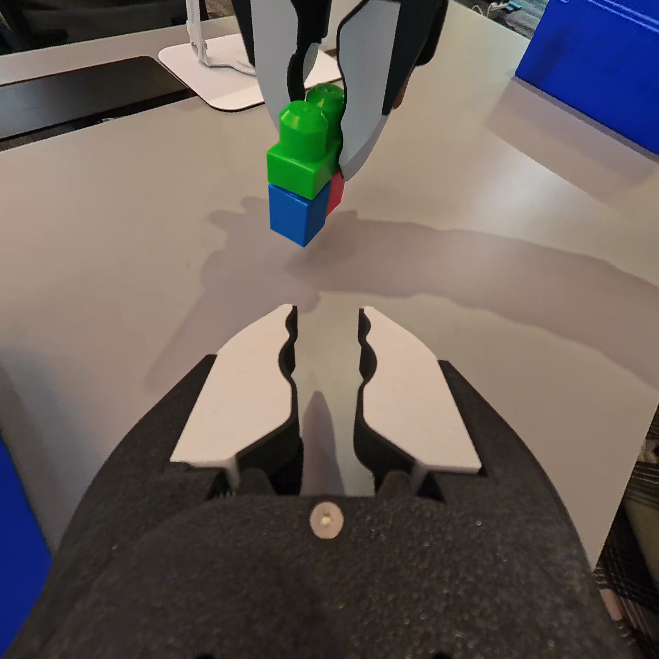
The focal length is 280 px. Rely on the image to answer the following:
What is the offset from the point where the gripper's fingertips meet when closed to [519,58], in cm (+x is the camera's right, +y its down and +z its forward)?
(36.1, -50.4, 38.1)

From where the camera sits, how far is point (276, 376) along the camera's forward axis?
8.5cm

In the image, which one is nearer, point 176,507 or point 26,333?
point 176,507

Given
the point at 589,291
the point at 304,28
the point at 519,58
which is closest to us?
the point at 304,28

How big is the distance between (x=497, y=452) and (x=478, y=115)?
1.735 ft

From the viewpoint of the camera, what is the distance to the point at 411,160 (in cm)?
34.5

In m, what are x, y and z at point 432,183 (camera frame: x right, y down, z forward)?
(0.123, -0.174, 0.329)

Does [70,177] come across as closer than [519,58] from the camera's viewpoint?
Yes

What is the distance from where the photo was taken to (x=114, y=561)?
0.05 meters

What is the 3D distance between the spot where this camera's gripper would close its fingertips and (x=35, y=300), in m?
0.23

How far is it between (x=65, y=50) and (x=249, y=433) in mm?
577

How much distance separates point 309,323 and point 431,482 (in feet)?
0.58

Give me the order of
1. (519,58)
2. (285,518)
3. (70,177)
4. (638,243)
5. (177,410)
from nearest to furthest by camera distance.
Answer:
(285,518), (177,410), (70,177), (638,243), (519,58)

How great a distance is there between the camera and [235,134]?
12.76 inches

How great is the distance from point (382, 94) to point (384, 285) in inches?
5.57

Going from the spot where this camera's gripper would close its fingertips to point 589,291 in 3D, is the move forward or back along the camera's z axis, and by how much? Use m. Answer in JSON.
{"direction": "forward", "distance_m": 0.141}

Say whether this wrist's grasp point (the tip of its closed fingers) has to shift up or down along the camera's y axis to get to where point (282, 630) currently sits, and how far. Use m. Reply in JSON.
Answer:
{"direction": "down", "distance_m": 0.051}

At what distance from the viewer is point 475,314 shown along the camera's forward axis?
25.4cm

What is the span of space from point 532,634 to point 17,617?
0.20m

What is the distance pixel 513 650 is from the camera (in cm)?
3.7

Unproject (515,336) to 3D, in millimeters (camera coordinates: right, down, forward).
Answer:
(167, 7, 249)

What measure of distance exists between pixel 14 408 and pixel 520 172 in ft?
1.81

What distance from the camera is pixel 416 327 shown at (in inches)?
9.47

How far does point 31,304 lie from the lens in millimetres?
207

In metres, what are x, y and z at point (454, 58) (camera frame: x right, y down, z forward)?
(0.223, -0.483, 0.492)

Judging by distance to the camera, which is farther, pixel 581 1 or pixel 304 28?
pixel 581 1

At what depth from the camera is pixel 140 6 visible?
73.6cm
